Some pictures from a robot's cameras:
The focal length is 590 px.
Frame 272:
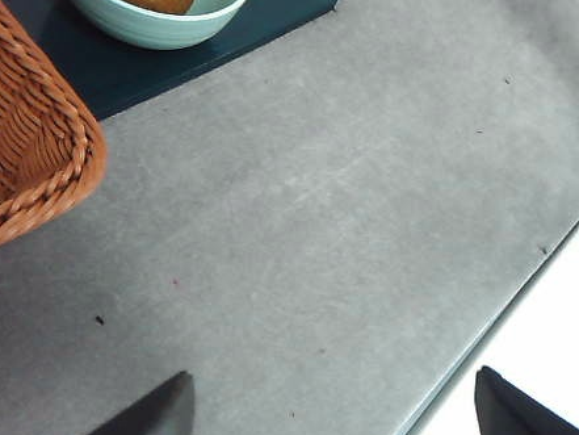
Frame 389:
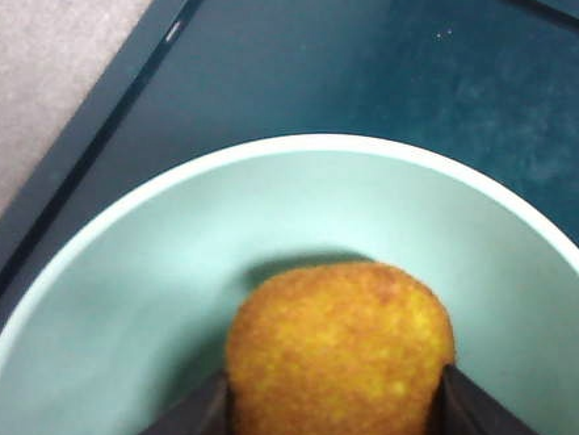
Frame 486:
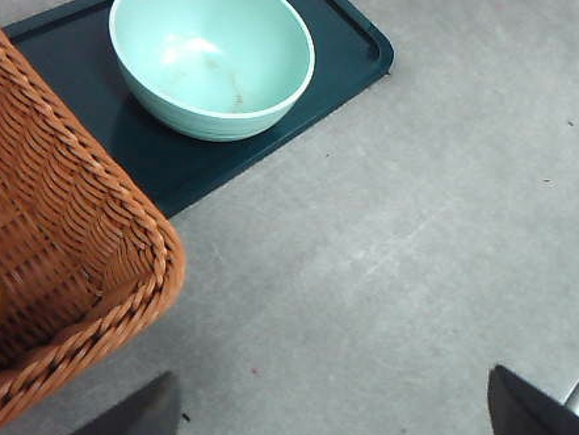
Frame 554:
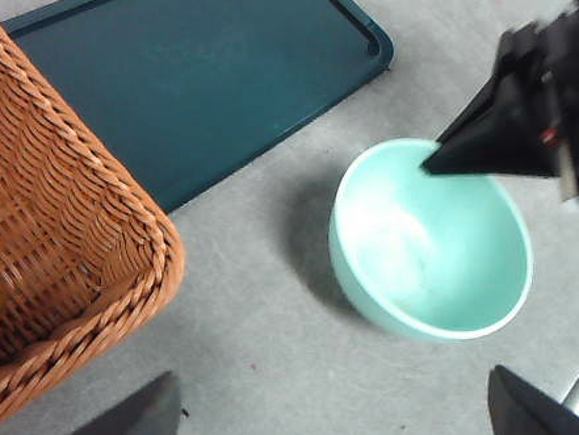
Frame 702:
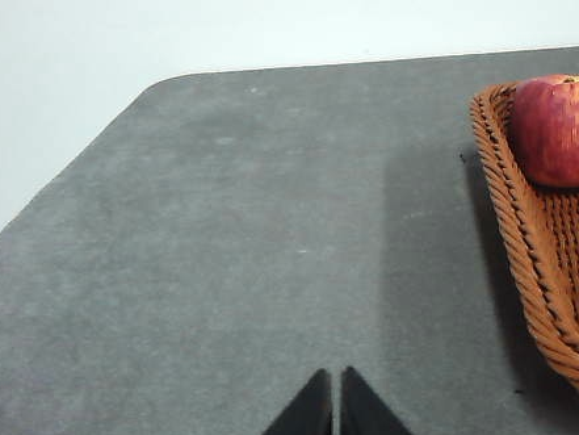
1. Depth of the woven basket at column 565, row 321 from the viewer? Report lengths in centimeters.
Approximately 20.4 cm
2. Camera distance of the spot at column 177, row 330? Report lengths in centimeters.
Approximately 32.9 cm
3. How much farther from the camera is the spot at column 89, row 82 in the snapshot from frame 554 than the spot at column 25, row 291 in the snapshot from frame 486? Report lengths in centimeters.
7.8 cm
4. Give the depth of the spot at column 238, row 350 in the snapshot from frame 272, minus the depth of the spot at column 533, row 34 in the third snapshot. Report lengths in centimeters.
-21.6 cm
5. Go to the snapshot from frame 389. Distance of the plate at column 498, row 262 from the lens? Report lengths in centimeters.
Approximately 12.1 cm
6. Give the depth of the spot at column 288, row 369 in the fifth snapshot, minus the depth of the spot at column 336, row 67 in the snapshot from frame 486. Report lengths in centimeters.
-17.1 cm
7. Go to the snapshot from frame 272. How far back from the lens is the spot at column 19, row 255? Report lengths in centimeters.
Approximately 31.3 cm
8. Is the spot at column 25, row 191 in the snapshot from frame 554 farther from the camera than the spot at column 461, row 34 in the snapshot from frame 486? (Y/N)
N
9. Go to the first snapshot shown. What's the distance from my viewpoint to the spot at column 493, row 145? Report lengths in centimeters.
Approximately 47.6 cm
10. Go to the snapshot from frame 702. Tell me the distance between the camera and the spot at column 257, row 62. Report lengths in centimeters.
Approximately 72.3 cm
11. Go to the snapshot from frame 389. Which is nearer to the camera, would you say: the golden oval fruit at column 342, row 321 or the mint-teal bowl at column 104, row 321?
The golden oval fruit
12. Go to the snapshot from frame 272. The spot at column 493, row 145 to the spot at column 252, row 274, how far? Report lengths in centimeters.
Approximately 24.2 cm
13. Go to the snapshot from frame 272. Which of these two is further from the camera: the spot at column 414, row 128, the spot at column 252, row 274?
The spot at column 414, row 128
